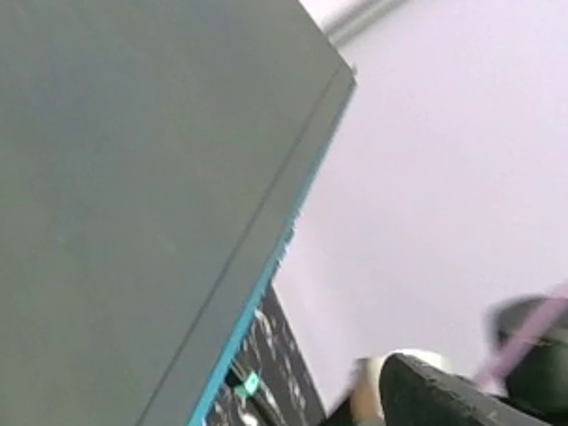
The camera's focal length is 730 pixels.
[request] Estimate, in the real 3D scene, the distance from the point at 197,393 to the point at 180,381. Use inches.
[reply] 0.3 inches.
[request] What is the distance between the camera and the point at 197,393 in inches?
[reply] 9.5 inches.
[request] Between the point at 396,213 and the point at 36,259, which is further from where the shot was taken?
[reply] The point at 396,213.
